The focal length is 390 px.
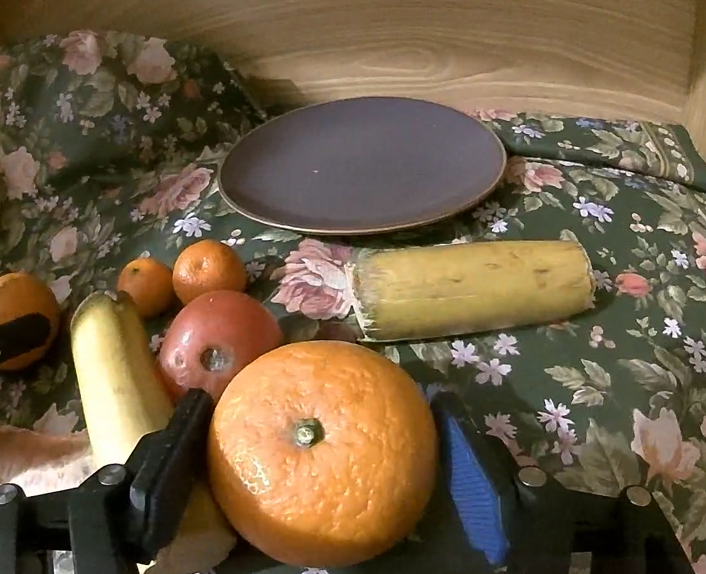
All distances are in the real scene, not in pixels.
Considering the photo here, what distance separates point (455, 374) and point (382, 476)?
77 mm

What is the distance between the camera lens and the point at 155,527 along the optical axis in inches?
2.21

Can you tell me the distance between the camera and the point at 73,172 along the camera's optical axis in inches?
11.35

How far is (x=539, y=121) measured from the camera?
0.982 ft

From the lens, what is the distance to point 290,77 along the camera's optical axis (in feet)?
1.121

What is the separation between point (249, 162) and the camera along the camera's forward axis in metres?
0.269

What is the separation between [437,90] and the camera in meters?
0.327

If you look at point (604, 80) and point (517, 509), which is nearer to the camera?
point (517, 509)

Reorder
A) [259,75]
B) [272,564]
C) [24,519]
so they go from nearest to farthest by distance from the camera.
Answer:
[24,519] < [272,564] < [259,75]

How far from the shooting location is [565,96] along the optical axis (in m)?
0.298

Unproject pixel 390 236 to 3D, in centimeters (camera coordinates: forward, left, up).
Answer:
(21.1, -2.0, 2.7)

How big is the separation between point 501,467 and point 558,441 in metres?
0.063

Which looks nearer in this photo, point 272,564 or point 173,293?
point 272,564

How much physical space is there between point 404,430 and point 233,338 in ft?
0.222

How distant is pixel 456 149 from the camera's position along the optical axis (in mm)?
258

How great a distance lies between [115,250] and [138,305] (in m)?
0.091

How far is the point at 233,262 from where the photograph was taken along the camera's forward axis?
0.182 m

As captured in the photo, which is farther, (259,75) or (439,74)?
(259,75)

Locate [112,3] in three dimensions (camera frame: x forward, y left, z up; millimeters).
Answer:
(280, 251, 316)

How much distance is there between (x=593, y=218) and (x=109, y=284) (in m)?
0.309

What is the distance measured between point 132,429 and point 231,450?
0.131ft

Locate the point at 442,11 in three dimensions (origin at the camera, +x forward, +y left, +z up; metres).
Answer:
(0.271, -0.083, 0.237)

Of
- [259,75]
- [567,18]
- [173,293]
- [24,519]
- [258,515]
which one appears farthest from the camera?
[259,75]
